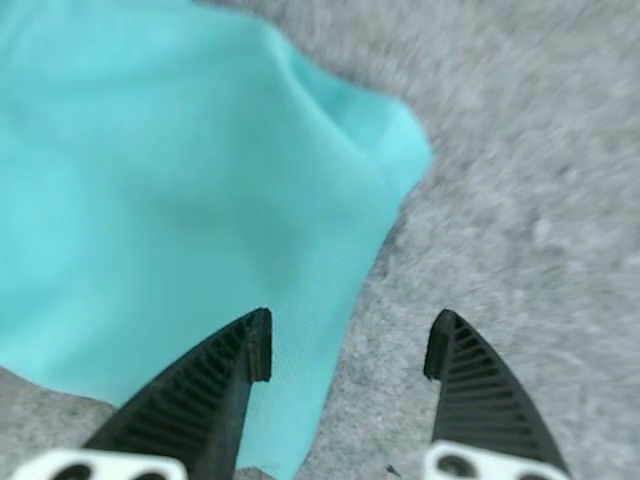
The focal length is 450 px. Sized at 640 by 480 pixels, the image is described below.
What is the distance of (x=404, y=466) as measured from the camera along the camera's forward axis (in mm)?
161

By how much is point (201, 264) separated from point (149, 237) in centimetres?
2.3

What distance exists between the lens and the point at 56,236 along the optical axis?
17.5 cm

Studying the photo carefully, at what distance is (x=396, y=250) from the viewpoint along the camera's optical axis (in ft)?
0.553

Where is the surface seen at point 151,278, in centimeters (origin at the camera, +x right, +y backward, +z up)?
(-6.7, -17.2, -1.5)

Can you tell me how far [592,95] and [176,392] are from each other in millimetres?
171

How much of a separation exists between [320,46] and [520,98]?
0.077 meters

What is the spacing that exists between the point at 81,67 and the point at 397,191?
0.136 m

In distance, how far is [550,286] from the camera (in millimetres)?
160

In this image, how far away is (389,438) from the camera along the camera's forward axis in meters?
0.163

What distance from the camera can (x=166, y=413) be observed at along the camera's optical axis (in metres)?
0.087

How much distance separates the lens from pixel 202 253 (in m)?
0.172

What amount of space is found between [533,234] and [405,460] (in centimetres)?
9.3

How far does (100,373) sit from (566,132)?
0.192 m

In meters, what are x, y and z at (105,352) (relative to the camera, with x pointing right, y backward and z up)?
(-0.083, -0.169, -0.042)

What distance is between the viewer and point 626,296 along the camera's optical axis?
160mm

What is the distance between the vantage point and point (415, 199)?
0.168m

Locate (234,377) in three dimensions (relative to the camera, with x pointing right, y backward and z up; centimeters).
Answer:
(-2.1, -10.1, -3.1)
